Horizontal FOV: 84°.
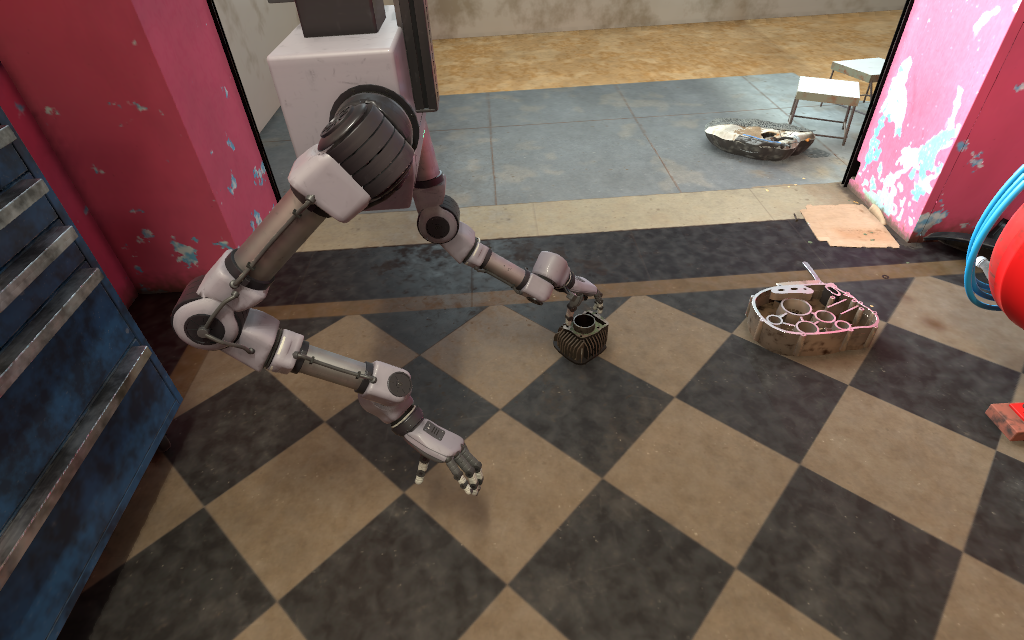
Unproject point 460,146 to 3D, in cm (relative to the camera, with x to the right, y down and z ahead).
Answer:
(-25.7, -86.5, 282.2)

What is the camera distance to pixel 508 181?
8.220ft

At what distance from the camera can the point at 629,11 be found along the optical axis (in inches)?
171.10

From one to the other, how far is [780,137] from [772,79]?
111.5 cm

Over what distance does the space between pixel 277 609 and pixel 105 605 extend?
1.179 ft

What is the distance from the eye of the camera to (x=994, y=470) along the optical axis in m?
1.289

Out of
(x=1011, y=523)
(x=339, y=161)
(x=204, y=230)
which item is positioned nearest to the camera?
(x=339, y=161)

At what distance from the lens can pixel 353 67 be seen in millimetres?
768

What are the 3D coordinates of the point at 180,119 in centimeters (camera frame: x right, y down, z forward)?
(-93.6, -56.6, 159.9)

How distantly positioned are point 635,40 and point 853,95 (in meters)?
2.033

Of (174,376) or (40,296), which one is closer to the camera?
(40,296)

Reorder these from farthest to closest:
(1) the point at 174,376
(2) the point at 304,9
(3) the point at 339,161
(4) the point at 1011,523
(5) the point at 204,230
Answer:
(5) the point at 204,230
(1) the point at 174,376
(4) the point at 1011,523
(2) the point at 304,9
(3) the point at 339,161

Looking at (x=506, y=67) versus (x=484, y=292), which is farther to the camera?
(x=506, y=67)

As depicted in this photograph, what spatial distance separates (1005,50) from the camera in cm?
158.6

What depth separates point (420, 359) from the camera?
1.660 metres

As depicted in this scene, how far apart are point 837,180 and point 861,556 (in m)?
1.742

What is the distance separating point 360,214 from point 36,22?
1.123m

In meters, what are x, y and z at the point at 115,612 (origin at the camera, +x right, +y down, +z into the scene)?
(-0.797, 0.588, 1.138)

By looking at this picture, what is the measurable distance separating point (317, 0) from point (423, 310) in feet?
3.684

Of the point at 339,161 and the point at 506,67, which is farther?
the point at 506,67

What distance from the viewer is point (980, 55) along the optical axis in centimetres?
164.4

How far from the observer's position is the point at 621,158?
262.9cm

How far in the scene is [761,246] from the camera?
6.637ft
